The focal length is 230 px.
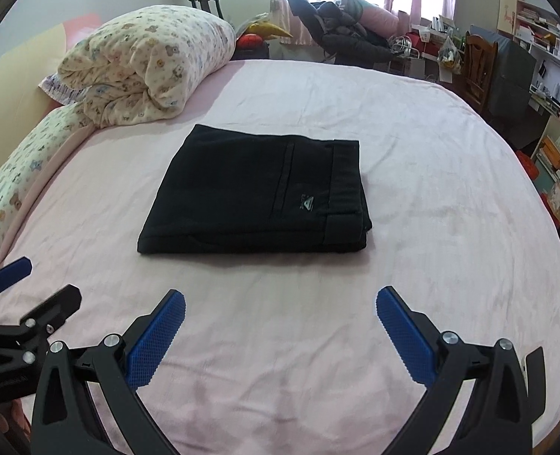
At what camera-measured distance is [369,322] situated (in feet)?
0.726

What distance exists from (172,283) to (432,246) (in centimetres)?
34.8

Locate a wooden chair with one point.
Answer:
[477, 69]

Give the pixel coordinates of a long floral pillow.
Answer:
[23,171]

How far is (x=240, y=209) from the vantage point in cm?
25.6

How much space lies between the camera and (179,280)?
249mm

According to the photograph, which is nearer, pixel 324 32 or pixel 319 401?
pixel 319 401

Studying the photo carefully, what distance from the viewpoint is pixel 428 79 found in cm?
144.8

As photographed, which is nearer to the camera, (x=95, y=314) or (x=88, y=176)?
(x=95, y=314)

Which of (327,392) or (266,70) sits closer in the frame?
(327,392)

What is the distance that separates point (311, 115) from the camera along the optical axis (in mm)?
510

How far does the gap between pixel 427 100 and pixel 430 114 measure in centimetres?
15.8

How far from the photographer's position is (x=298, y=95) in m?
0.585

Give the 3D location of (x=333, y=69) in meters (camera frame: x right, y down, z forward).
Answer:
(0.221, -0.658, 0.782)

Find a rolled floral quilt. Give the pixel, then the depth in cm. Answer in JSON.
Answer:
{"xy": [147, 65], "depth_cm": 40.1}

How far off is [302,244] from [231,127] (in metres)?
0.353

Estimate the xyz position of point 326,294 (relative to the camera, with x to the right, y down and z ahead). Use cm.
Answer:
(5.1, 7.3, 24.3)

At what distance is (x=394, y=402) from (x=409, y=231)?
0.753 ft

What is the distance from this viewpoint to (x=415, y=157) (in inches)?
16.22

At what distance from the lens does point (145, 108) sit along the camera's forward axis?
1.630ft
